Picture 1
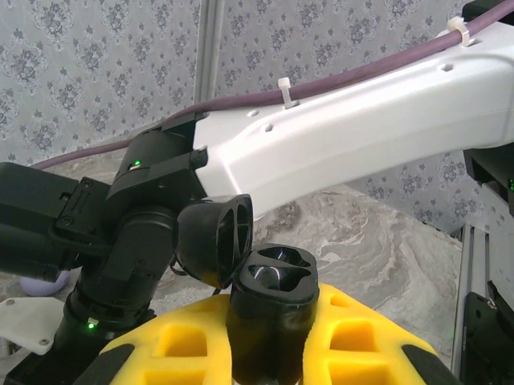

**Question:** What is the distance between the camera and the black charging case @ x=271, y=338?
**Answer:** 0.067 metres

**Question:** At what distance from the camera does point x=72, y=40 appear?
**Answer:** 0.540 metres

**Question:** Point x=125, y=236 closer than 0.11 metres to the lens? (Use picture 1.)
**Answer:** nope

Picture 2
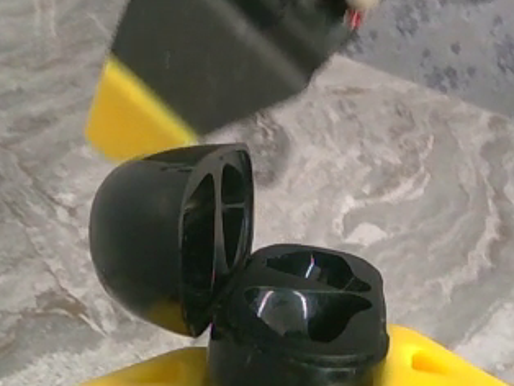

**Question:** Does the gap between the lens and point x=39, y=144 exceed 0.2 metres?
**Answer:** yep

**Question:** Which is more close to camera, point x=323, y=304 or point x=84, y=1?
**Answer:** point x=323, y=304

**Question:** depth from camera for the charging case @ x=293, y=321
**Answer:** 0.078 metres

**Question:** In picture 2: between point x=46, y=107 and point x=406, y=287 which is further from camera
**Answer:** point x=46, y=107

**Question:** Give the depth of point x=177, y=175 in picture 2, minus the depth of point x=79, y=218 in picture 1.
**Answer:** -0.104 metres

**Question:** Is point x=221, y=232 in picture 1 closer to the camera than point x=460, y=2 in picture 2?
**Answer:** yep

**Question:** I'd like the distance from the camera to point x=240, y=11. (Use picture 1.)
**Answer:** 0.738 metres

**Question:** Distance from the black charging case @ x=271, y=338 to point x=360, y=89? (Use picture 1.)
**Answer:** 0.129 metres

